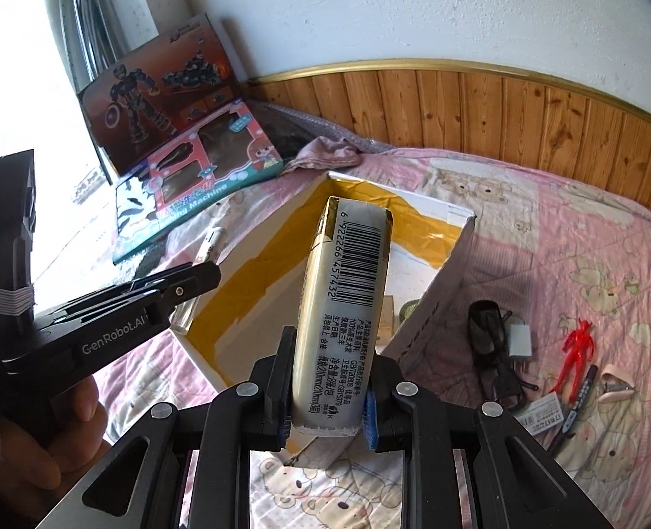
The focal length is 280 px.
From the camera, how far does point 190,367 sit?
367 mm

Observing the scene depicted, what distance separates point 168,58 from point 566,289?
1022mm

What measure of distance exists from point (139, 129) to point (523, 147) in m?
0.979

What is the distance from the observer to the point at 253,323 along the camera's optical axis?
0.404 meters

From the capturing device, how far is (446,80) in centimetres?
45.4

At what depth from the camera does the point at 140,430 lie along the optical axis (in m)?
0.052

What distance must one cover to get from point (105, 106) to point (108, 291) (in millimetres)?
770

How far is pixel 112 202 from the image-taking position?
0.630 meters

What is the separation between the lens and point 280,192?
2.022ft

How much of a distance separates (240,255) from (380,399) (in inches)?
12.14

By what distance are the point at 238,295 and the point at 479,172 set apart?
52.5 centimetres

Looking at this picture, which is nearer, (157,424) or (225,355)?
(157,424)

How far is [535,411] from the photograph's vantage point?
0.694 feet

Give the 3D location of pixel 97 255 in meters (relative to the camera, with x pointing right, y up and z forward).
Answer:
(-0.646, 0.022, 0.618)

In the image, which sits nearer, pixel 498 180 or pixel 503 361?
pixel 503 361

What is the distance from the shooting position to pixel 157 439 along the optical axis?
5.1 cm

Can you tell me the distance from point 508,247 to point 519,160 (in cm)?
25.9

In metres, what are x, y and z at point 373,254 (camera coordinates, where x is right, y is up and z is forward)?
(0.014, 0.003, 0.083)

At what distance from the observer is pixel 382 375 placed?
0.284 ft

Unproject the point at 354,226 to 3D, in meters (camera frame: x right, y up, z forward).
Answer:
(0.009, 0.011, 0.084)

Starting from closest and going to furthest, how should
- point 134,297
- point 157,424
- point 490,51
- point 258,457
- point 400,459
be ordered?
1. point 157,424
2. point 134,297
3. point 400,459
4. point 258,457
5. point 490,51

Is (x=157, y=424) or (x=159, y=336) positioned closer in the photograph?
(x=157, y=424)

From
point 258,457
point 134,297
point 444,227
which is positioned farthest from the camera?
point 444,227
